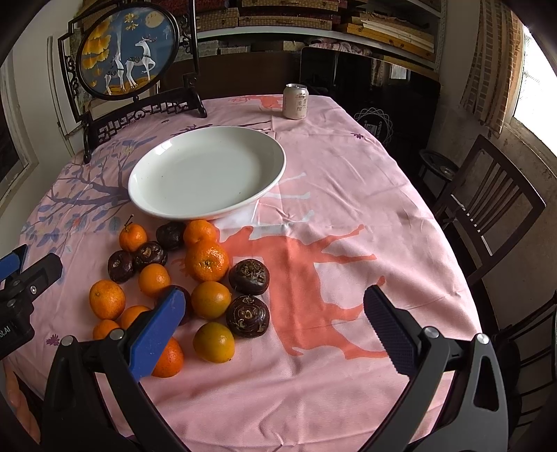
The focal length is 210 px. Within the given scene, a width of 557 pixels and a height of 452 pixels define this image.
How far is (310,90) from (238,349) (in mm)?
1258

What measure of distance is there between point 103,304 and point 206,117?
53.6 cm

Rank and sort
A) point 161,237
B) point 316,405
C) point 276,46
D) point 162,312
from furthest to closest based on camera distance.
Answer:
point 276,46 → point 161,237 → point 316,405 → point 162,312

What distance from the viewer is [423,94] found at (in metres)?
0.94

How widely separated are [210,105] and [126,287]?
2.010 ft

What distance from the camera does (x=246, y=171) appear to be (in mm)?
337

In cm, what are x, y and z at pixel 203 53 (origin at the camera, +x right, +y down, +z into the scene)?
(-43.8, -104.9, 92.2)

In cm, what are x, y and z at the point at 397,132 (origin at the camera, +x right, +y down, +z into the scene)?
(80.0, -62.1, 115.1)

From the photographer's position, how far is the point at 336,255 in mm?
239

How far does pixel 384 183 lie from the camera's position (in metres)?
0.33

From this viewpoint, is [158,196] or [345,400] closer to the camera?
[345,400]

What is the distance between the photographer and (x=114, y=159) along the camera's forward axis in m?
0.39

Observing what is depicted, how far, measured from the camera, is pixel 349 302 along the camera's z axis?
0.20 metres

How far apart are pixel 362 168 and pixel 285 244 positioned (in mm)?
218

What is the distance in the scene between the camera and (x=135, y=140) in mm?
441

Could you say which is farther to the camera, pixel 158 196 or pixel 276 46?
pixel 276 46

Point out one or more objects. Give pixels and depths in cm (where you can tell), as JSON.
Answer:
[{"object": "drink can", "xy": [296, 102], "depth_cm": 47.0}, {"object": "black stand", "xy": [125, 52]}, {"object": "empty white plate", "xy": [153, 205]}]

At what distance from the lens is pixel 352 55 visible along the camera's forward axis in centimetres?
84.9
